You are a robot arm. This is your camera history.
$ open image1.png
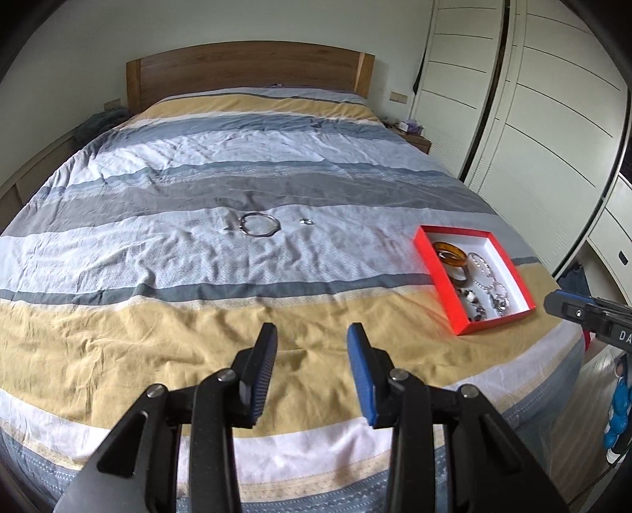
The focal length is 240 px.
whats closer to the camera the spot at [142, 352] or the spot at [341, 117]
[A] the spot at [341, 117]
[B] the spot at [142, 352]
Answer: B
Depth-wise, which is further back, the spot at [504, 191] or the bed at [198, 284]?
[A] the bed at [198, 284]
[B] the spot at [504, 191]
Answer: B
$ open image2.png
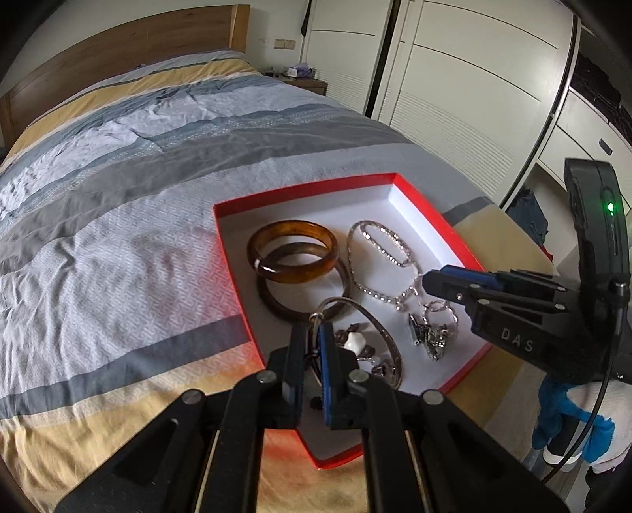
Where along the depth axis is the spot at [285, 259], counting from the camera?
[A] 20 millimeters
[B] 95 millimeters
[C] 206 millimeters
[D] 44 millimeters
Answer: C
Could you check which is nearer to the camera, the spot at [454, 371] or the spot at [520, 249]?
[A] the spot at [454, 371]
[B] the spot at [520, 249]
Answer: A
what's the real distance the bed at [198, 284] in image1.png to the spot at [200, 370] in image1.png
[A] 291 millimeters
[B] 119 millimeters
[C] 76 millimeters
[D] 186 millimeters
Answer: B
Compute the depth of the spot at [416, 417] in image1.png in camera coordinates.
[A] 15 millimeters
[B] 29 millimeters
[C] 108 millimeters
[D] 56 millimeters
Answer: D
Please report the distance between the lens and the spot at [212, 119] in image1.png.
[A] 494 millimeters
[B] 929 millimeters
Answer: B
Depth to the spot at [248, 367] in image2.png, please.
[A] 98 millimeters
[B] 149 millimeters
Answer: B
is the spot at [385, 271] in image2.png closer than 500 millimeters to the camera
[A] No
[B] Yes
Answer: B
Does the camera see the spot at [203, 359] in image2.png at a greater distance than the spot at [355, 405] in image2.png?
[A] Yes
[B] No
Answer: A
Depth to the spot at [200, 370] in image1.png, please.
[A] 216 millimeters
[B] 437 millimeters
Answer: A
